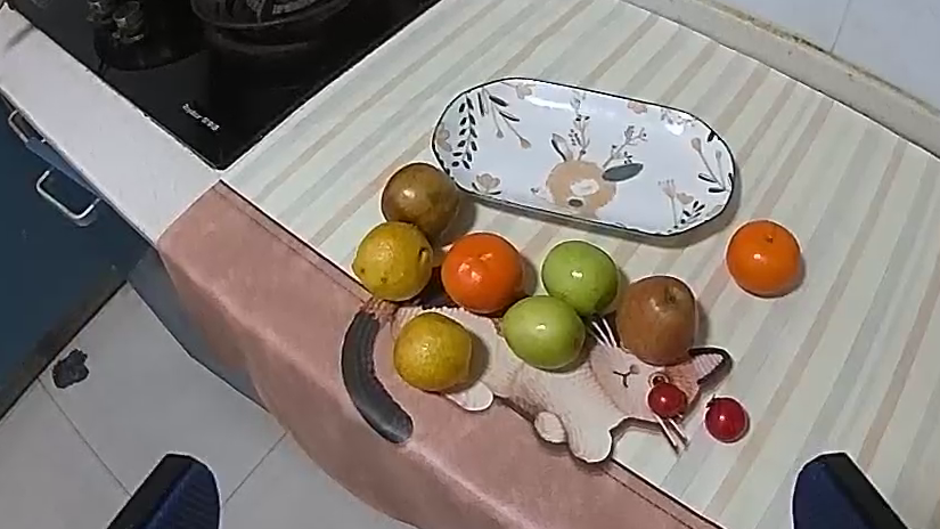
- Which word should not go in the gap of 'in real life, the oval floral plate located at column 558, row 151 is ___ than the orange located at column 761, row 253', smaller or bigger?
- Smaller
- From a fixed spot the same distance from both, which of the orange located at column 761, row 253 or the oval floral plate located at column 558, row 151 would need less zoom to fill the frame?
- The oval floral plate
